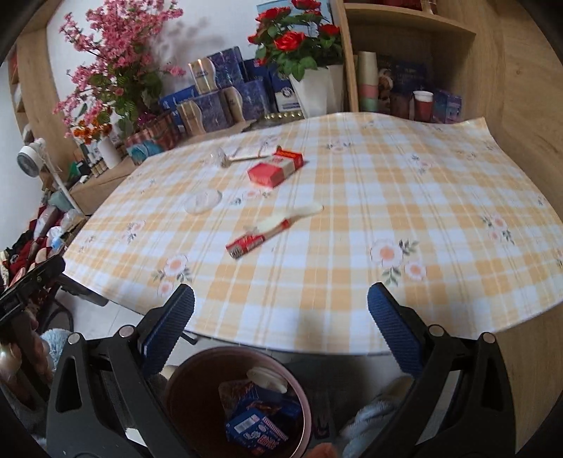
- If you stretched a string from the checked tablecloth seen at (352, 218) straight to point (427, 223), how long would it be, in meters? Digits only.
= 0.103
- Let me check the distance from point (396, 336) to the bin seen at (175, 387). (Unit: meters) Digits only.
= 0.394
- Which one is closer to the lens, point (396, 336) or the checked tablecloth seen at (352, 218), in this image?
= point (396, 336)
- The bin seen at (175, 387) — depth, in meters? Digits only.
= 0.272
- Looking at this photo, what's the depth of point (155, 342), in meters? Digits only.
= 0.065
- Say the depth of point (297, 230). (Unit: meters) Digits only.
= 0.271
